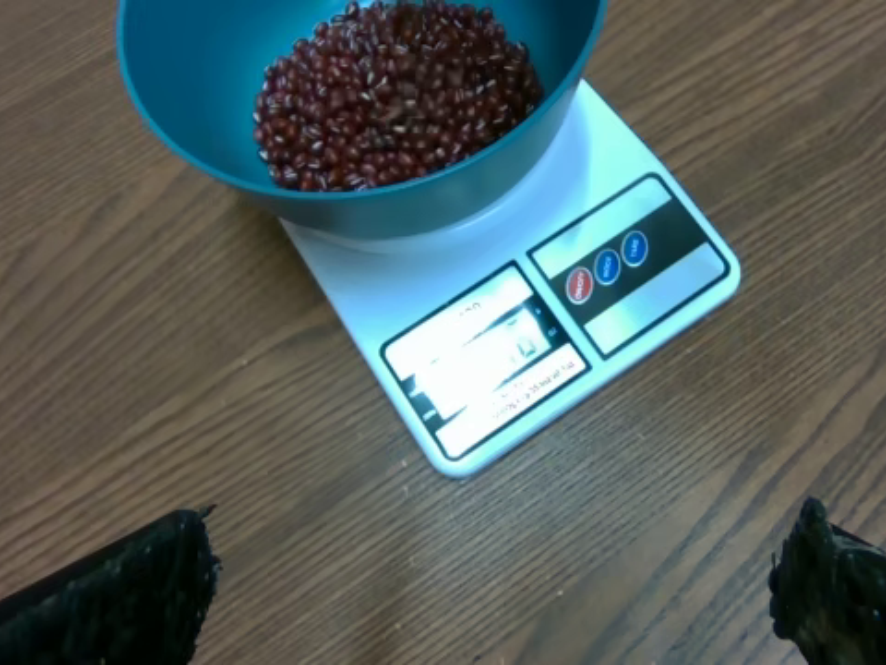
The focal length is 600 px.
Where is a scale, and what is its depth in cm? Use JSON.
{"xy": [501, 311], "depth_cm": 24.9}
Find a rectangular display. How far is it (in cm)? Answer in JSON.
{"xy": [486, 357], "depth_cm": 24.4}
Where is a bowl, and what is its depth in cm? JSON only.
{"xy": [198, 47], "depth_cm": 23.4}
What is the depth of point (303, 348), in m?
0.27
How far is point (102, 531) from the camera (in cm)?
24.9
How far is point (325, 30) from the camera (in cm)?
26.9
